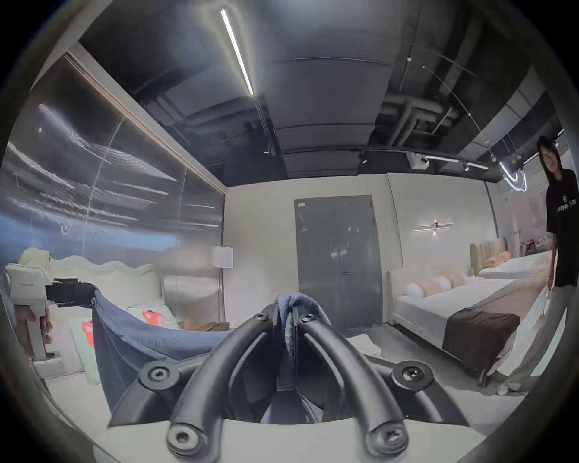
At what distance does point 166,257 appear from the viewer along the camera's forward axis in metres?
1.633

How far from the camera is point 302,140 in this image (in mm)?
2126

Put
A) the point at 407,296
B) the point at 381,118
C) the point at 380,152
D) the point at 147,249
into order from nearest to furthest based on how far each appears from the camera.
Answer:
the point at 147,249, the point at 407,296, the point at 381,118, the point at 380,152

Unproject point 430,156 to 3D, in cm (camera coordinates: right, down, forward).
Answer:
(235.6, -127.7, 204.5)

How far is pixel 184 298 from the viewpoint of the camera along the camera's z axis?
1.808 meters

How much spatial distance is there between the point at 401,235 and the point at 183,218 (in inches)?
138.41

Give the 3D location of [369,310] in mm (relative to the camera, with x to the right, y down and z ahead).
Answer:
(1374, 1331, 2539)

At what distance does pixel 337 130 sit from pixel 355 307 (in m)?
2.717

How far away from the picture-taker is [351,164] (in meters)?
2.714

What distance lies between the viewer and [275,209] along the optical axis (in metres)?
3.078

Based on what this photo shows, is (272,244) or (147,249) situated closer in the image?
(147,249)

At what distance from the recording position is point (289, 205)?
3061 millimetres

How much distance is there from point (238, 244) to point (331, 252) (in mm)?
1646

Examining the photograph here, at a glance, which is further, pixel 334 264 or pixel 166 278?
pixel 334 264

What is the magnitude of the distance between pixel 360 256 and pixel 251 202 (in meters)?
2.199

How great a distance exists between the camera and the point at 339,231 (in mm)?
2863

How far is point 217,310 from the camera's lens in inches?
97.67

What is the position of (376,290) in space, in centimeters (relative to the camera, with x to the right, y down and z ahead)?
(149.4, 100.0, 258.8)

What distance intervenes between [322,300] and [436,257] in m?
2.368

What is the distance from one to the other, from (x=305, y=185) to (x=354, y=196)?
0.924m

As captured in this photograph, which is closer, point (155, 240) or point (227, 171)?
point (155, 240)

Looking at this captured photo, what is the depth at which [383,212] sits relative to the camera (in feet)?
9.265

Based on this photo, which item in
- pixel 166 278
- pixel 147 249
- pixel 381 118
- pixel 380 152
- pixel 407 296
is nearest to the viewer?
pixel 147 249
